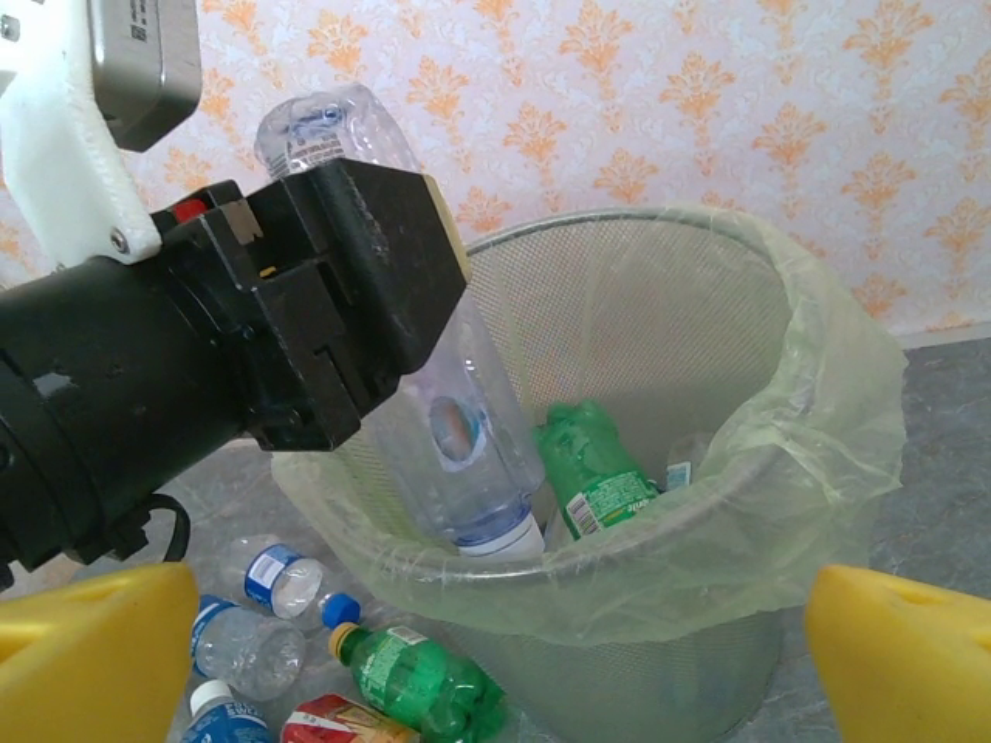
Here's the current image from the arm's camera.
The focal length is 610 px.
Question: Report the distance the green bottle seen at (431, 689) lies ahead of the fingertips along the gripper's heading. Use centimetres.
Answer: 21.2 centimetres ahead.

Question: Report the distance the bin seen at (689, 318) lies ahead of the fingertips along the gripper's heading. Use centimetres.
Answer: 29.2 centimetres ahead.

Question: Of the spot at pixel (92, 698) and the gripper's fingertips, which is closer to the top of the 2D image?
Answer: The gripper's fingertips are nearer the top of the 2D image than the spot at pixel (92, 698).

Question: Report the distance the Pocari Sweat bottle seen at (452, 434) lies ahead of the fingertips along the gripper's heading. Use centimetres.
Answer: 12.9 centimetres ahead.

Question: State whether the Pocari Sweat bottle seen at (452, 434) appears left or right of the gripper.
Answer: Left!

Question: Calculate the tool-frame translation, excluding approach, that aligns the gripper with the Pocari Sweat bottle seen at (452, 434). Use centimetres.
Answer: Aligning the claw with the Pocari Sweat bottle seen at (452, 434) in the gripper's own frame takes 1.9 centimetres to the left and 5.3 centimetres down.

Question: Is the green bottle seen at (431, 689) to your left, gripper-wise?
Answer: Yes

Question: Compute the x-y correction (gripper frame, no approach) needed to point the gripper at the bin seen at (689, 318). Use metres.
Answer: To line the gripper up with the bin seen at (689, 318) in its own frame, it should move 0.119 metres to the right and 0.068 metres down.

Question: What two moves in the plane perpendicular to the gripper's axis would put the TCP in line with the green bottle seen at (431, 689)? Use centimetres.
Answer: The sideways and vertical offset from the gripper's axis to the green bottle seen at (431, 689) is 5.0 centimetres to the left and 31.7 centimetres down.

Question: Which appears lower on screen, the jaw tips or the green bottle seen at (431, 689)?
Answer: The green bottle seen at (431, 689) is lower in the shot.

